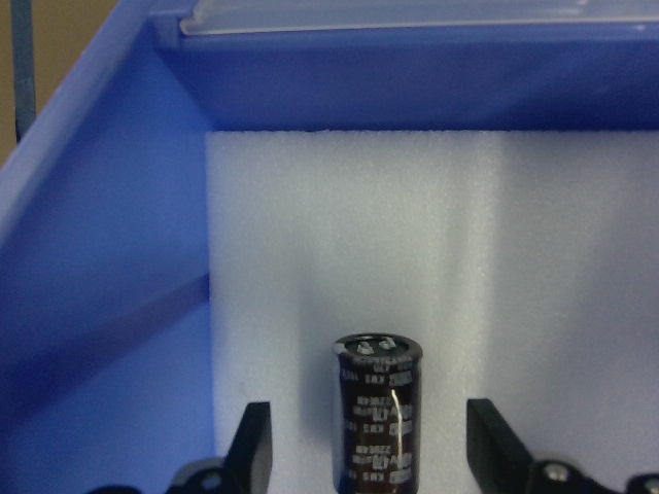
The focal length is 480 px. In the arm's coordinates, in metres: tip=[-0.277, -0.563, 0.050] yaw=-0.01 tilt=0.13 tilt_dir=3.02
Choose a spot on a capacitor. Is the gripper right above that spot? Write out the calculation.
Capacitor: at (376, 424)
Spot straight below the gripper: (367, 422)
Gap right in the image ~ 0.003 m
Gap up in the image ~ 0.003 m
Image right, in the arm's axes = (cos(yaw), sin(yaw)) = (cos(-0.01), sin(-0.01)) = (1.000, -0.010)
Image up, in the arm's axes = (-sin(yaw), cos(yaw)) = (0.010, 1.000)
Move = gap right * image right + gap up * image up = 0.003 * (1.000, -0.010) + 0.003 * (0.010, 1.000) = (0.003, 0.003) m
Goal = tip + move = (-0.277, -0.563) + (0.003, 0.003) = (-0.274, -0.560) m
Length of the move = sqrt(0.003**2 + 0.003**2) = 0.004 m
Lined up (within 0.02 m)? 0.004 < 0.02, so yes
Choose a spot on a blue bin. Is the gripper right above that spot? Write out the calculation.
Blue bin: at (106, 400)
Spot straight below the gripper: (367, 422)
Gap right in the image ~ -0.069 m
Gap up in the image ~ 0.020 m
Image right, in the arm's axes = (cos(yaw), sin(yaw)) = (cos(-0.01), sin(-0.01)) = (1.000, -0.010)
Image up, in the arm's axes = (-sin(yaw), cos(yaw)) = (0.010, 1.000)
Move = gap right * image right + gap up * image up = -0.069 * (1.000, -0.010) + 0.020 * (0.010, 1.000) = (-0.069, 0.021) m
Goal = tip + move = (-0.277, -0.563) + (-0.069, 0.021) = (-0.346, -0.542) m
Length of the move = sqrt((-0.069)**2 + 0.021**2) = 0.072 m
Lined up (within 0.02 m)? 0.072 >= 0.02, so no
